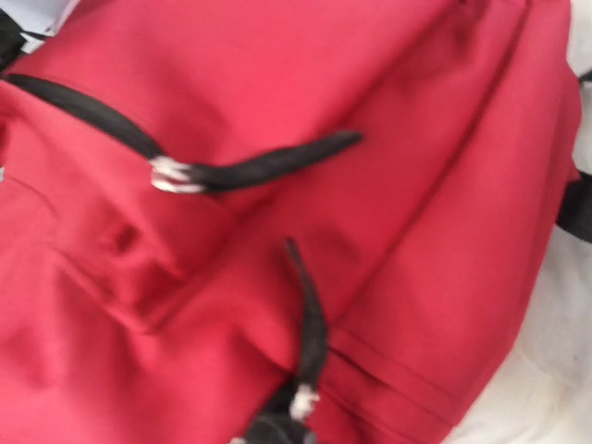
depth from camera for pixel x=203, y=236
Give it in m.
0.147 m

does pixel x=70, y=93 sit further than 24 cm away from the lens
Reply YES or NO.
NO

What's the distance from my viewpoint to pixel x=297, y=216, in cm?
15.1 cm

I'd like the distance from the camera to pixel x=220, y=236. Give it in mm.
149 mm

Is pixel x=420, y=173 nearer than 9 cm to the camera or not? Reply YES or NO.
NO

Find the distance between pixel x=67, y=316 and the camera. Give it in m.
0.141 m

